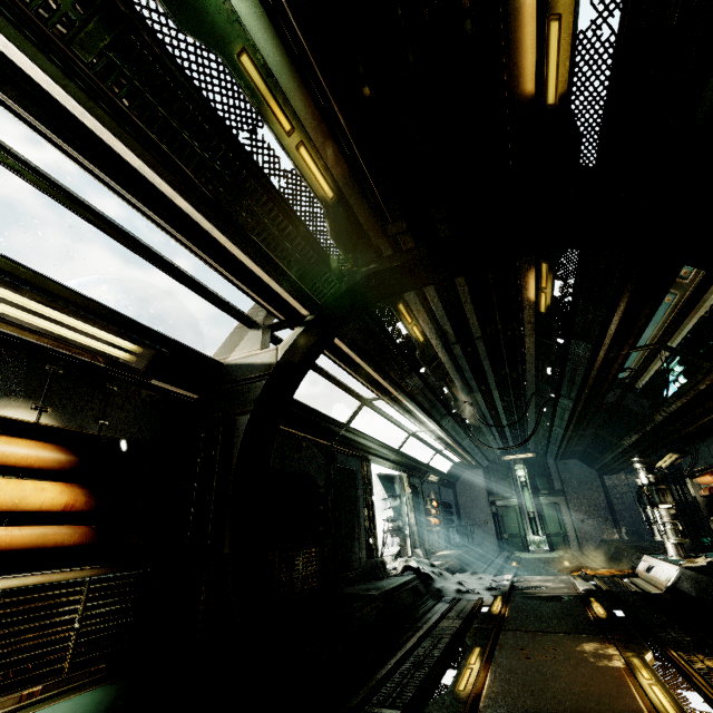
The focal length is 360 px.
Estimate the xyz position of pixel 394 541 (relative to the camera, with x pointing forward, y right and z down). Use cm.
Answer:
(2172, 234, 1130)

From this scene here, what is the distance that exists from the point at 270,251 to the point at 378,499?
24.8m

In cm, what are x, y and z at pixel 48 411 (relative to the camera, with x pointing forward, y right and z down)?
(320, -277, 50)

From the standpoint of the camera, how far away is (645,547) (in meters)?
11.8

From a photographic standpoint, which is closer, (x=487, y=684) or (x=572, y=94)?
(x=572, y=94)

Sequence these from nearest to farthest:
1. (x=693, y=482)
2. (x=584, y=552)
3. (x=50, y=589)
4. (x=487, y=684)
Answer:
1. (x=50, y=589)
2. (x=487, y=684)
3. (x=693, y=482)
4. (x=584, y=552)

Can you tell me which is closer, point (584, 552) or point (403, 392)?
point (403, 392)

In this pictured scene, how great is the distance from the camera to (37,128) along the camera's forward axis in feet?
7.82

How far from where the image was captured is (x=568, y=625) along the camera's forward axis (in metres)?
5.54

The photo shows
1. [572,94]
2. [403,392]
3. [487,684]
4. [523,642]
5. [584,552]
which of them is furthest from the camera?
[584,552]

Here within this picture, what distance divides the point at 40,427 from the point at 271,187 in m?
2.98

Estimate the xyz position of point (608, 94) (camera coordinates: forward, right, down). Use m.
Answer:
(2.65, 1.88, -1.95)

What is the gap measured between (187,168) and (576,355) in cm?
689

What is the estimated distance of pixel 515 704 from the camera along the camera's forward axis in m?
3.28

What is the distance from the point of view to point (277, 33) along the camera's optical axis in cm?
253

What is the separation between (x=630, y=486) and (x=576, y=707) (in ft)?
57.0

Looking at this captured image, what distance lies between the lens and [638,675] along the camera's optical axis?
362 centimetres

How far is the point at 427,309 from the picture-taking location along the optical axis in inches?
246

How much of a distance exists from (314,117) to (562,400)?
30.1ft

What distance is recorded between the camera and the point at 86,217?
3.02 metres

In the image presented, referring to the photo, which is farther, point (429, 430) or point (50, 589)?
point (429, 430)

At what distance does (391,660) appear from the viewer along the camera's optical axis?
14.9 ft

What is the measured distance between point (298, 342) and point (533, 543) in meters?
17.7
